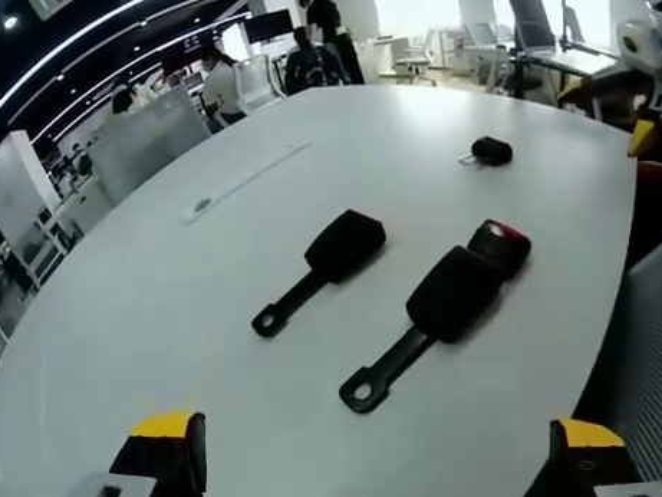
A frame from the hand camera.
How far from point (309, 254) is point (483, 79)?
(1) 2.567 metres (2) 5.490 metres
1
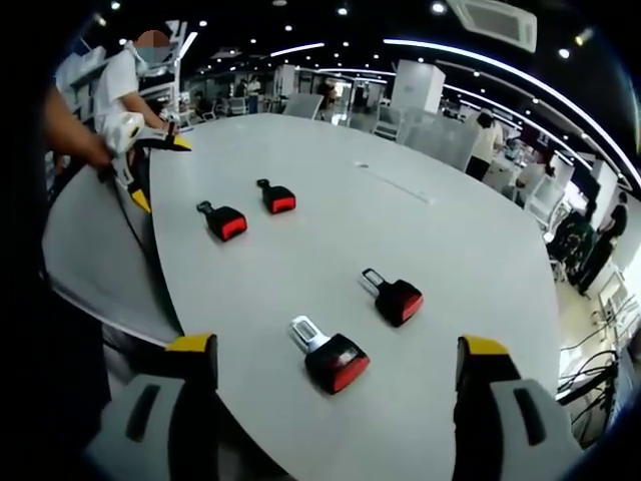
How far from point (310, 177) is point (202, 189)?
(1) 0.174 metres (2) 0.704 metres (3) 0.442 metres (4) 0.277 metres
4
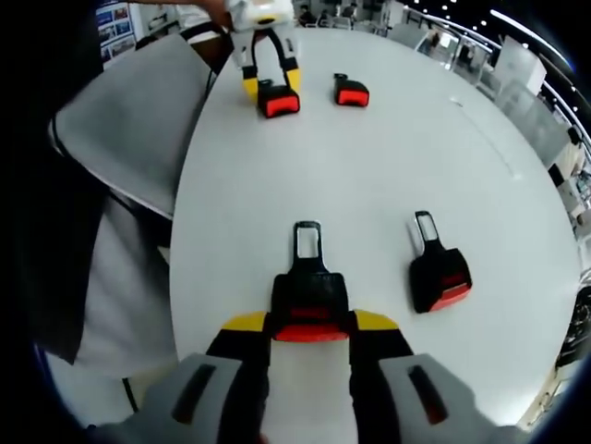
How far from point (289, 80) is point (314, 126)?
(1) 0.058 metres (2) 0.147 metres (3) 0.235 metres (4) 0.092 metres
4
